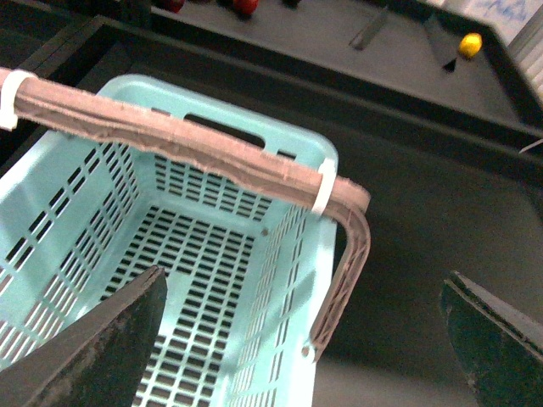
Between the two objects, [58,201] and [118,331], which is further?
[58,201]

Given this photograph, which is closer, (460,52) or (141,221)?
(141,221)

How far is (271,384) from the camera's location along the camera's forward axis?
0.281 metres

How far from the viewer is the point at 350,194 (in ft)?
0.740

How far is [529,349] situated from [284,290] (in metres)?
0.295

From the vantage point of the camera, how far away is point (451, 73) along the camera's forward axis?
112.2 cm

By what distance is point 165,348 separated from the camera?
1.302 ft

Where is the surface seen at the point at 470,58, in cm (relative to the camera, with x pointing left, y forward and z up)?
(-74.4, 125.3, 55.6)

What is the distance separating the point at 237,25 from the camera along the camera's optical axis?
945 mm

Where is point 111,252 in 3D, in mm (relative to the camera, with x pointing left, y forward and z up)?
(209, 441, -58)

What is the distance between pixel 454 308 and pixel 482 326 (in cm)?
1.1

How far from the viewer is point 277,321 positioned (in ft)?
1.109

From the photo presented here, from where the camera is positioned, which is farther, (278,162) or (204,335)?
(204,335)

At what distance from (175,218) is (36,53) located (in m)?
0.372

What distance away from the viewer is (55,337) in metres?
0.067

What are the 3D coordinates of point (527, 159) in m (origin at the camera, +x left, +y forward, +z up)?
(-0.575, 0.753, 0.108)

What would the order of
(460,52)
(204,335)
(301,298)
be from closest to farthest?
1. (301,298)
2. (204,335)
3. (460,52)

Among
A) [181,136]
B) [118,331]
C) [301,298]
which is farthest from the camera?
[301,298]

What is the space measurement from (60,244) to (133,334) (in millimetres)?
309

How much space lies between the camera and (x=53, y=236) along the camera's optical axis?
0.321 m

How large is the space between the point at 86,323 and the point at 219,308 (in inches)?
15.38

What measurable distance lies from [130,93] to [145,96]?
1.8 cm

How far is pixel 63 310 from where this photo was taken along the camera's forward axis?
1.205 feet
